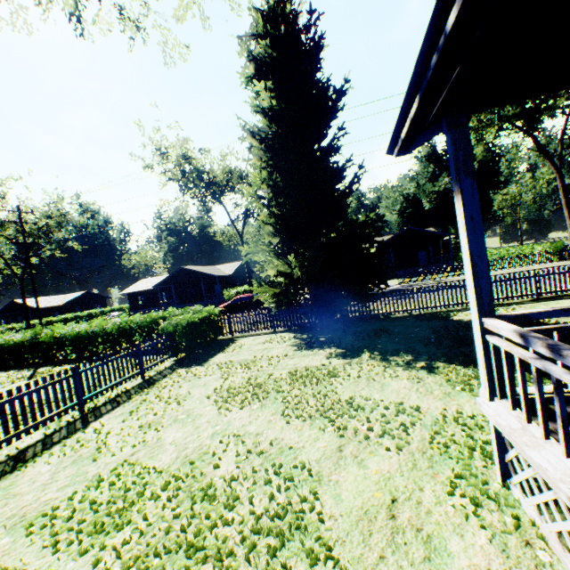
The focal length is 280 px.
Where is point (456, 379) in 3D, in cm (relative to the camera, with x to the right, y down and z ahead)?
(382, 212, 636)

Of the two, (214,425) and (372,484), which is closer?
(372,484)

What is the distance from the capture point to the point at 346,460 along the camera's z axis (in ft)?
14.4

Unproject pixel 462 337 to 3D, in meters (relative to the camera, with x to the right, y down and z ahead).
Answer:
(5.83, 1.71, 9.35)

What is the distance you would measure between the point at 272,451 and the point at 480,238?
4495 millimetres

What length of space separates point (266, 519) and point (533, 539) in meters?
2.76

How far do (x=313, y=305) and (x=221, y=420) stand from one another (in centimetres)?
676

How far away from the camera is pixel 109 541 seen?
3.59 m

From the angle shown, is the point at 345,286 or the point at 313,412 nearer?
the point at 313,412

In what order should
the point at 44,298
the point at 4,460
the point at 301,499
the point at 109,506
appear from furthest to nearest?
the point at 44,298 > the point at 4,460 > the point at 109,506 > the point at 301,499

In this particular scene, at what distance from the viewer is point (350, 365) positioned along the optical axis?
330 inches

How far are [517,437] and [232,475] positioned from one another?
374 cm

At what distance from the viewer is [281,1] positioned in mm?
12719

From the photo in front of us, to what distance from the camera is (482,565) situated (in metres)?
2.64

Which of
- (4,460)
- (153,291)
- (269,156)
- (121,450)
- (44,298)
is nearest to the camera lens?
(121,450)

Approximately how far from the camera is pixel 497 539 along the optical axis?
9.36 feet

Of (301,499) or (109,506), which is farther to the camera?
(109,506)

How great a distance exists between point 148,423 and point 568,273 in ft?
57.0

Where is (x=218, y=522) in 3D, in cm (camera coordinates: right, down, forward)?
(-84, 301, 361)

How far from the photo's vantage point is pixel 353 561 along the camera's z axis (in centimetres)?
287

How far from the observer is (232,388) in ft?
26.6

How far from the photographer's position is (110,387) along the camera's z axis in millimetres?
9188

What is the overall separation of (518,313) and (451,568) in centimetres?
267
